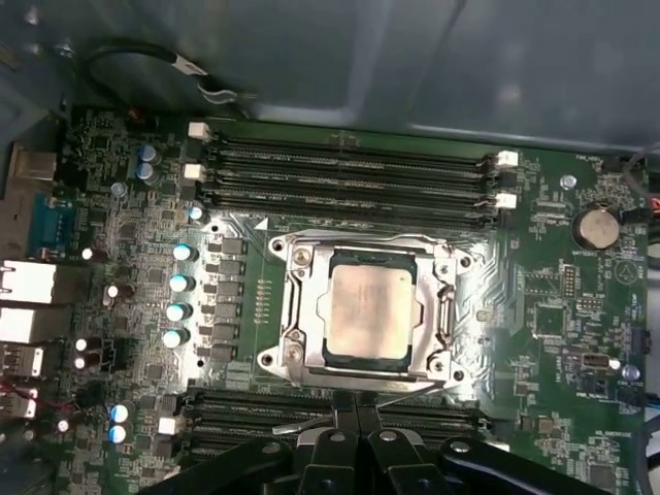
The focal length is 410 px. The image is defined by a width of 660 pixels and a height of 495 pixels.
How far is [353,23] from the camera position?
0.132 meters

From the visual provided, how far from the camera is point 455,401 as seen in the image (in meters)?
0.199

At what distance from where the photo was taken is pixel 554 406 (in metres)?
0.201

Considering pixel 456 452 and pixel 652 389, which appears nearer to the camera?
pixel 456 452

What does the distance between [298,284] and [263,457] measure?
4.04 inches

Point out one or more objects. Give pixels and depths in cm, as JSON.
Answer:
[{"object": "cpu cover", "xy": [363, 245], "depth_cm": 20.1}, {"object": "thin silver lever", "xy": [400, 399], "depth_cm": 19.7}, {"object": "green board", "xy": [557, 340], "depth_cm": 20.4}]

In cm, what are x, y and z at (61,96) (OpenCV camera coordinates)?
(-10.8, -6.3, 16.4)

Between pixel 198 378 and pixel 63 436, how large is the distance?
2.72 inches

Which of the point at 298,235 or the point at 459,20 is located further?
the point at 298,235

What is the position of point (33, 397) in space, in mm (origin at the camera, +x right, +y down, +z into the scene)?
(-130, 64, 178)

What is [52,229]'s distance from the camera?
0.191m

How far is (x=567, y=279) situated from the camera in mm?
207

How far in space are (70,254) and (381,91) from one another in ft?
0.546

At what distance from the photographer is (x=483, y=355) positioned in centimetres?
20.2

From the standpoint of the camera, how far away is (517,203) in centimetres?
21.0

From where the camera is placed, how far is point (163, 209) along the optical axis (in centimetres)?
20.3

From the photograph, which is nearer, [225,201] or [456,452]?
[456,452]

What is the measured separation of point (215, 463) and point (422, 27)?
0.139 metres
